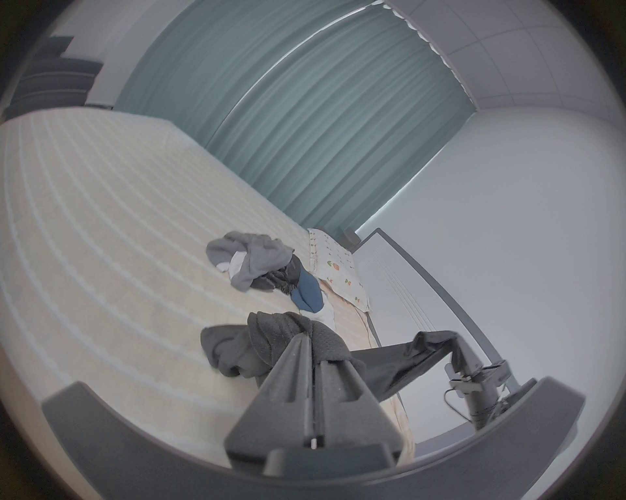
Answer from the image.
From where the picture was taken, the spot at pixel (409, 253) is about 1025 mm away.
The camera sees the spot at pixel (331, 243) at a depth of 1304 mm.
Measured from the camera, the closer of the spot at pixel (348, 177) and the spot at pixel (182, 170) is the spot at pixel (182, 170).
